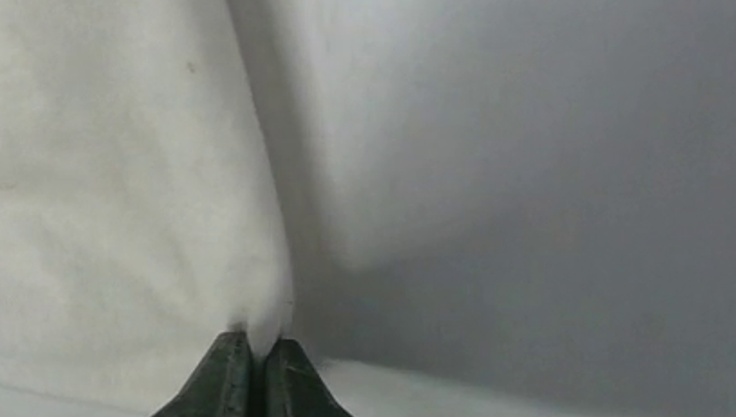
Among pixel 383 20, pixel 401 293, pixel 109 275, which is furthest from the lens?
pixel 109 275

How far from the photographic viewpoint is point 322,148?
0.121 m

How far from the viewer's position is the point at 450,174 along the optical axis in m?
0.117

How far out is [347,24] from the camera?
0.356 ft

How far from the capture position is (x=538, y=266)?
0.120 m

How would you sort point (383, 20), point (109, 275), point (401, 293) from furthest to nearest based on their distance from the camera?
point (109, 275)
point (401, 293)
point (383, 20)

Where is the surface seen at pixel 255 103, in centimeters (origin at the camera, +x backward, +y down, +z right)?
(-12.1, -1.6, -1.8)

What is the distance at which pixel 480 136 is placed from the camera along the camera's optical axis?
111 mm

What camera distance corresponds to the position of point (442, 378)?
14.0cm

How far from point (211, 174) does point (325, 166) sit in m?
0.020

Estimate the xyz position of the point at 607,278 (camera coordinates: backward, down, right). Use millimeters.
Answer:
(-118, 10, 34)

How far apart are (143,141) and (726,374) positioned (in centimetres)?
9.8

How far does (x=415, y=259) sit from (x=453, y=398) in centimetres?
3.1

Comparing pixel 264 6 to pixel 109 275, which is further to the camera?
pixel 109 275

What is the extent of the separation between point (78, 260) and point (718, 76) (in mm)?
118

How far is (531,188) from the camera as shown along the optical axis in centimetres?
11.3

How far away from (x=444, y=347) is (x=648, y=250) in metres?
0.038

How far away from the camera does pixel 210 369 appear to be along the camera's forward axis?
11.6cm

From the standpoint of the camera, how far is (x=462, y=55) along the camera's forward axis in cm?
10.6

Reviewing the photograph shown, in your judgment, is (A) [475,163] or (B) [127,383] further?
(B) [127,383]

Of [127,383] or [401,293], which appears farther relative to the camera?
[127,383]

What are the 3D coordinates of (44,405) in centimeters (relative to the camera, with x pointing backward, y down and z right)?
(-19.6, 5.2, -8.6)
